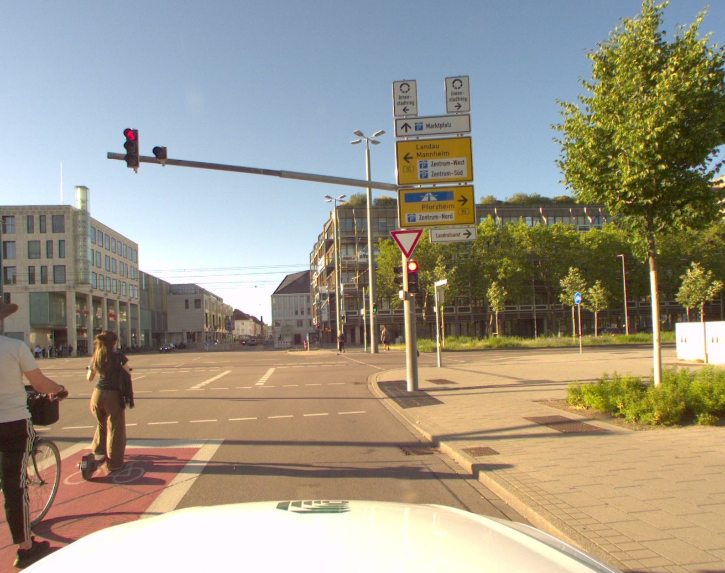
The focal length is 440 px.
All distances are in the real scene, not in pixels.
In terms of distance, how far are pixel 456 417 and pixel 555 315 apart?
64966mm

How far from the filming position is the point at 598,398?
769 centimetres

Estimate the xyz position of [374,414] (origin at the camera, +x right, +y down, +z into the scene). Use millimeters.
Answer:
(211, 2355, 8096)

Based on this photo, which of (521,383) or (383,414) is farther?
(521,383)

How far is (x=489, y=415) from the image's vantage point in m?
7.61

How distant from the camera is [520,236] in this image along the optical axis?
58.8m

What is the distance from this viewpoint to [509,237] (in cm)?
6054

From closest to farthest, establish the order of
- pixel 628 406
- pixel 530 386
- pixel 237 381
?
pixel 628 406 → pixel 530 386 → pixel 237 381

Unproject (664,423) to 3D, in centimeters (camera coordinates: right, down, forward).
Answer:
(416, 191, 659)

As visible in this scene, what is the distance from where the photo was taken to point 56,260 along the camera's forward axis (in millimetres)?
57221

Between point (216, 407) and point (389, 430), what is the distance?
4.06m

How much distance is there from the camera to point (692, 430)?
6.16m

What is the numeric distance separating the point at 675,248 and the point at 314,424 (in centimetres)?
7120

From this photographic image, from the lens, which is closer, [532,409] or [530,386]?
[532,409]

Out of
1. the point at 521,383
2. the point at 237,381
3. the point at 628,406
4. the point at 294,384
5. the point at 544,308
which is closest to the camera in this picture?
the point at 628,406

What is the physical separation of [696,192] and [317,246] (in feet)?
234

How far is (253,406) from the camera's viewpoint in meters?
8.89

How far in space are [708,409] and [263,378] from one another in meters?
11.7

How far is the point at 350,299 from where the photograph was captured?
221 ft

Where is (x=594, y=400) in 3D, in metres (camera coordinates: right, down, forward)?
(3.80, 1.88, 7.72)

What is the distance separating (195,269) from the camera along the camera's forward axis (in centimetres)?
3277

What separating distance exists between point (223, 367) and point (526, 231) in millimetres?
47897

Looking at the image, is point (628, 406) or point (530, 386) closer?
point (628, 406)
